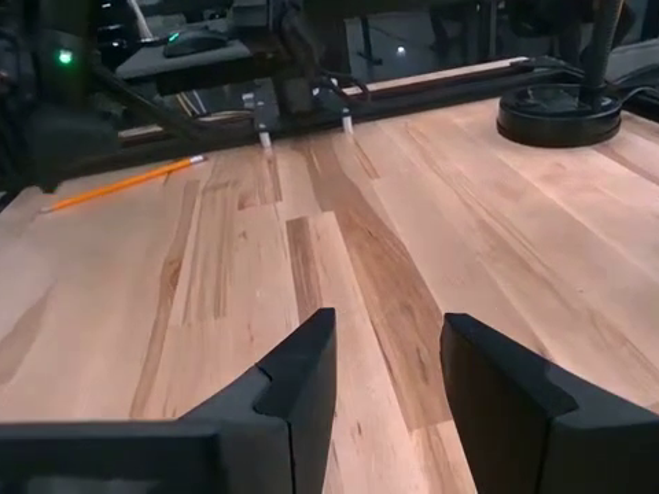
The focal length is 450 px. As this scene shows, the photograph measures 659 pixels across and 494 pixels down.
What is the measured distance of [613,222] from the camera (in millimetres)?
324

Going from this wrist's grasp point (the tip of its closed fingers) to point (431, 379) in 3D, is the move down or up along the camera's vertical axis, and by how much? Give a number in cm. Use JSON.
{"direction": "down", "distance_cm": 5.0}

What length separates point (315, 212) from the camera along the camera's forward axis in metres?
0.407

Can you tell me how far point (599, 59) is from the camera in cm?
44.8

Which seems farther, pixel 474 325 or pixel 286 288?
pixel 286 288

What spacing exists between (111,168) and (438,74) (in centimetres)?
50.3

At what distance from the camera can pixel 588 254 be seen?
11.73 inches

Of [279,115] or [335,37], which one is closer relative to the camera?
[279,115]

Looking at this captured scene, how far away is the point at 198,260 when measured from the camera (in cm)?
36.8

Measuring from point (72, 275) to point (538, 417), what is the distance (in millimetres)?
402

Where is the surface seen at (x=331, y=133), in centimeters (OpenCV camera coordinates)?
(0.3, -14.6, 57.9)

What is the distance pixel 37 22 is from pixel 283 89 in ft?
0.881

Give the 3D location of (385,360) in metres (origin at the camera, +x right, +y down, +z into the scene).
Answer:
(0.031, 0.063, 0.248)

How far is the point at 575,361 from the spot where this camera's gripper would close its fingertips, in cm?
16.8

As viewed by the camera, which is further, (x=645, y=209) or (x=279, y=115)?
(x=279, y=115)

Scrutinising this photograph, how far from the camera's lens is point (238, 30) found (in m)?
0.523

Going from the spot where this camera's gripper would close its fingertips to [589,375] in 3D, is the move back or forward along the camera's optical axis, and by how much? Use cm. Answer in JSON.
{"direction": "forward", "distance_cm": 11.0}

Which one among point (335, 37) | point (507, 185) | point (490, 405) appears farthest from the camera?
point (335, 37)

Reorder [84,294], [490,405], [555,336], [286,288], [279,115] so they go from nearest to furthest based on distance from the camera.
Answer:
1. [490,405]
2. [555,336]
3. [286,288]
4. [84,294]
5. [279,115]

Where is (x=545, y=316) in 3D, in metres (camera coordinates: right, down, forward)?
(0.128, 0.041, 0.257)

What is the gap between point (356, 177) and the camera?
45.6 centimetres

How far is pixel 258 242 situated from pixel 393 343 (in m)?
0.166

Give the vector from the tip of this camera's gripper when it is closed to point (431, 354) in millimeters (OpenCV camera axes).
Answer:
(41, 41, 139)

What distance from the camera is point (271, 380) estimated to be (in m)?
0.069

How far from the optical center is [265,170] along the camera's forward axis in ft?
1.655

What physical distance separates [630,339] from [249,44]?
1.606 ft

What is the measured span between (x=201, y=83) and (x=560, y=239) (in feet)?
2.496
